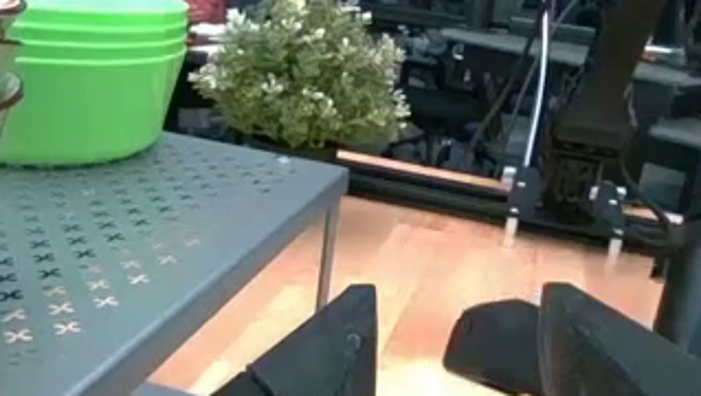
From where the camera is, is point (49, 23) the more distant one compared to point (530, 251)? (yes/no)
No.
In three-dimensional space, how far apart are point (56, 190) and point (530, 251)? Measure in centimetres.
About 50.0 centimeters.
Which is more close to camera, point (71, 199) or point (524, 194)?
Point (71, 199), by the look of it.
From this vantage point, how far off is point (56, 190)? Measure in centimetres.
About 27.9 centimeters.
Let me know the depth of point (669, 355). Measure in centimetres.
7.6 centimeters, roughly.
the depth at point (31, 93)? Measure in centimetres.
Looks like 27.2 centimeters.
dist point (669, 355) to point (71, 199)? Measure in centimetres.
It's about 23.8 centimeters.
